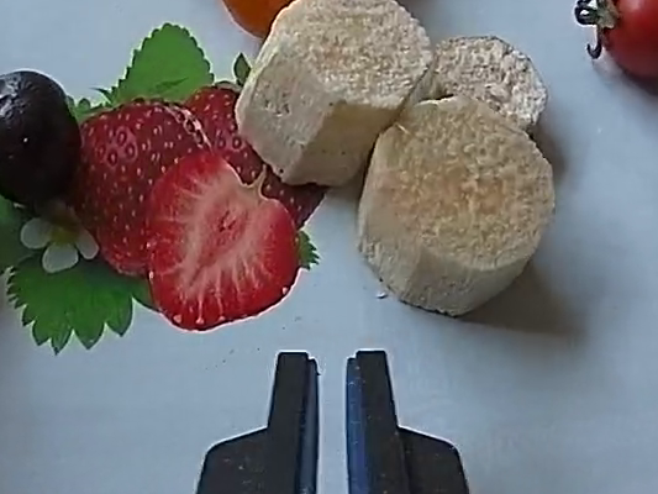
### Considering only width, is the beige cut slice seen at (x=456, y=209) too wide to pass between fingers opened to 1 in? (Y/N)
Y

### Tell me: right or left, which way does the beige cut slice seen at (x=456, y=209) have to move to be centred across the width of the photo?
left

